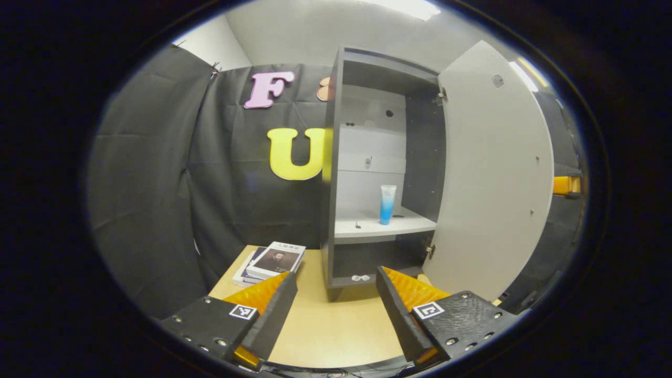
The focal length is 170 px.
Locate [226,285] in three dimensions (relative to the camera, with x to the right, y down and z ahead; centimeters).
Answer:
(-46.5, 46.5, 49.7)

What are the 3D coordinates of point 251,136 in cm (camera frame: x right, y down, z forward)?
(-50.1, -37.1, 87.9)

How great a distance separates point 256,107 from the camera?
86.8cm

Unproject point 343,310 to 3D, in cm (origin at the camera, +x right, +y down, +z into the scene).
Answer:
(3.4, 52.4, 49.4)

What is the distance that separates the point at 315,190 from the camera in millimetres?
999

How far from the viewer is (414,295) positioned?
3.51 inches

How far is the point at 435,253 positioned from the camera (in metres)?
0.50

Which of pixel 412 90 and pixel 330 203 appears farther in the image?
pixel 412 90

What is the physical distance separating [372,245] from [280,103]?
112.2cm

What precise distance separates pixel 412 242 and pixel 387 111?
732 mm

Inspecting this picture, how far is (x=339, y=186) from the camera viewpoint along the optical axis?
75.5 centimetres

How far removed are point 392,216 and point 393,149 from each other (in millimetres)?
366

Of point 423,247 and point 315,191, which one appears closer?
point 423,247

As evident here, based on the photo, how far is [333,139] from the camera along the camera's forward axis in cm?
40.4

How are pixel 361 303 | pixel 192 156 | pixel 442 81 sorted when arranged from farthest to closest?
pixel 192 156, pixel 361 303, pixel 442 81

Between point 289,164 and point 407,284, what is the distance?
94.6 cm

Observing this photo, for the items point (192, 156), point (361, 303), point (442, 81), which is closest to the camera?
point (442, 81)

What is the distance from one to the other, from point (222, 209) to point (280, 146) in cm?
56.1

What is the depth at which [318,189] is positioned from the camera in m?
1.00

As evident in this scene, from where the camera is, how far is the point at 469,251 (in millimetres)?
340

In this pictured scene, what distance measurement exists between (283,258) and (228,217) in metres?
0.49

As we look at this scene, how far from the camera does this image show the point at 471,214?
1.170 feet

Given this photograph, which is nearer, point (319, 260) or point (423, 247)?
point (423, 247)
